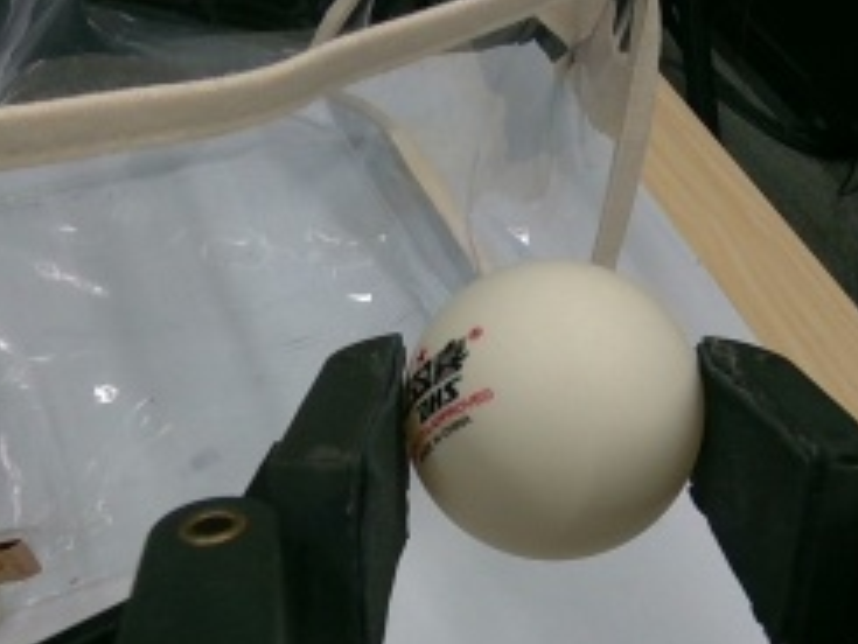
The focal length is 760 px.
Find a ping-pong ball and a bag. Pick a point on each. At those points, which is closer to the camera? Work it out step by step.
Ping-pong ball: pixel (555, 379), depth ≈ 8.1 cm
Bag: pixel (131, 176), depth ≈ 39.0 cm
Comparison: 8.1 < 39.0
Closer: ping-pong ball
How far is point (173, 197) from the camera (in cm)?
38.8
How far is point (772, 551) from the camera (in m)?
0.077
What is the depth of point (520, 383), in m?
0.081
